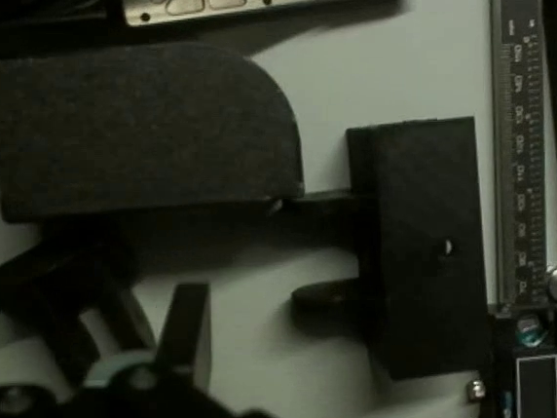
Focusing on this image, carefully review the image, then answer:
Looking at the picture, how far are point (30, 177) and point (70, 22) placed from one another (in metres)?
0.065

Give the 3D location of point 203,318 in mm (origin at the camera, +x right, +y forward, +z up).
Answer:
(-15, 140, -21)

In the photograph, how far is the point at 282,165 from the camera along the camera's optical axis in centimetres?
19.8

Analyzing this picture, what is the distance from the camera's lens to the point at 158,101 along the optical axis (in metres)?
0.194

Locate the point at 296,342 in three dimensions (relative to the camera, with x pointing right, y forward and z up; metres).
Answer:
(0.006, 0.253, -0.047)

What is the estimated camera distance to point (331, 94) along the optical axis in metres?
0.246

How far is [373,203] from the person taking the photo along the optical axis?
21.9 cm

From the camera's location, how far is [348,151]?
9.76 inches

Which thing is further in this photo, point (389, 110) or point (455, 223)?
point (389, 110)

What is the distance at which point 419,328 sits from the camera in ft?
0.718

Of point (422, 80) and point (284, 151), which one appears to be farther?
point (422, 80)

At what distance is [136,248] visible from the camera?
0.244 metres

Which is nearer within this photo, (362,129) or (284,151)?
(284,151)

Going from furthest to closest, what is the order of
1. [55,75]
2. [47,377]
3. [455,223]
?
[47,377] > [455,223] > [55,75]

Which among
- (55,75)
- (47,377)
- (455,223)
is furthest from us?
(47,377)

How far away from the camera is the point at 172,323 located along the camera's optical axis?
13.5 centimetres

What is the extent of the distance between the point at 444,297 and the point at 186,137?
3.63 inches

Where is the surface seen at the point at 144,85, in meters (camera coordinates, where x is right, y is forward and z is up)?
(-0.036, 0.193, 0.034)

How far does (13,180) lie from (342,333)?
4.90 inches

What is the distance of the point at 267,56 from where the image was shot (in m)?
0.242

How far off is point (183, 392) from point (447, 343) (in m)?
0.128

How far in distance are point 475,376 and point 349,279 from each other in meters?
0.060

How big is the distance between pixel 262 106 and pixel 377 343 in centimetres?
8.6
